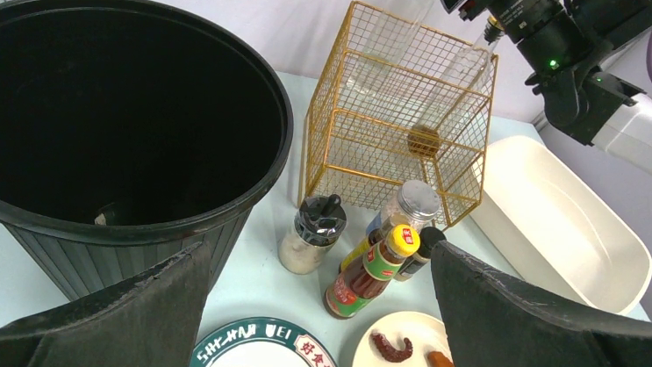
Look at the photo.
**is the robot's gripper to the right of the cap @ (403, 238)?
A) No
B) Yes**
A

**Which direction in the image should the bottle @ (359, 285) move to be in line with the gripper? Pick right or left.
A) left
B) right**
A

